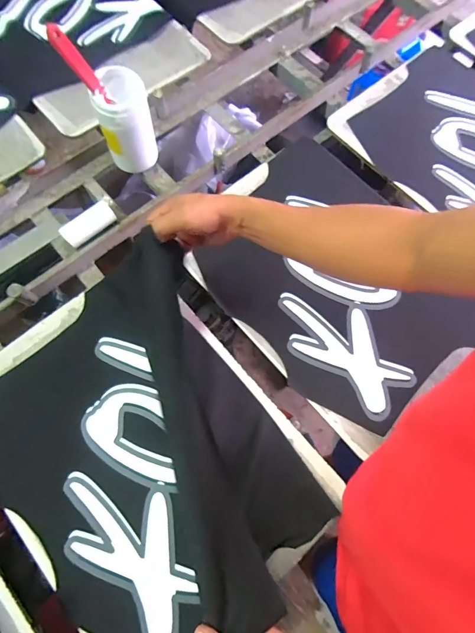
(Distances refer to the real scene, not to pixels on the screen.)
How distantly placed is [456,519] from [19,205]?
828 mm

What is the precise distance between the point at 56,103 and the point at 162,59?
0.268 m

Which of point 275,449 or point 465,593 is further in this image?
point 275,449

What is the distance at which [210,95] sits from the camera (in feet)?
2.611

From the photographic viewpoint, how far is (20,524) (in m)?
0.499

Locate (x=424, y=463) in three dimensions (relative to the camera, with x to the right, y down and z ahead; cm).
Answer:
(18.7, 14.7, 33.6)

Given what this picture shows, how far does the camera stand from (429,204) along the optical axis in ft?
2.283

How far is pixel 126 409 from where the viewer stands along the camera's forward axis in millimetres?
549

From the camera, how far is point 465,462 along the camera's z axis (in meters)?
0.269

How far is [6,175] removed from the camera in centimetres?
68.5

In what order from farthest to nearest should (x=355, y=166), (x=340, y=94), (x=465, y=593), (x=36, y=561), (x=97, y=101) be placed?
1. (x=340, y=94)
2. (x=355, y=166)
3. (x=97, y=101)
4. (x=36, y=561)
5. (x=465, y=593)

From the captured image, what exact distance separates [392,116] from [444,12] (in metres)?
0.472

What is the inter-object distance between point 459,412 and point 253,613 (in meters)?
0.372

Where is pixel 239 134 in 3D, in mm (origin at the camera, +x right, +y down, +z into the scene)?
(5, -409, 755)

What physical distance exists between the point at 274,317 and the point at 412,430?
0.293 metres

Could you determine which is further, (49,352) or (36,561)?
(49,352)

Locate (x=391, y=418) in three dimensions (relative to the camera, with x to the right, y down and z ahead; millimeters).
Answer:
(258, 171, 559)

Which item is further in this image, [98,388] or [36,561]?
[98,388]

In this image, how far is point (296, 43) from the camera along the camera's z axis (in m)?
0.849

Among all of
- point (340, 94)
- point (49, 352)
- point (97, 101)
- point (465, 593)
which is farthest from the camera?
point (340, 94)

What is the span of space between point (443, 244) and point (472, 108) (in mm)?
723

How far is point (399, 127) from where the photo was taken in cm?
76.1

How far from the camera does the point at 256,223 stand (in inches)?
16.70
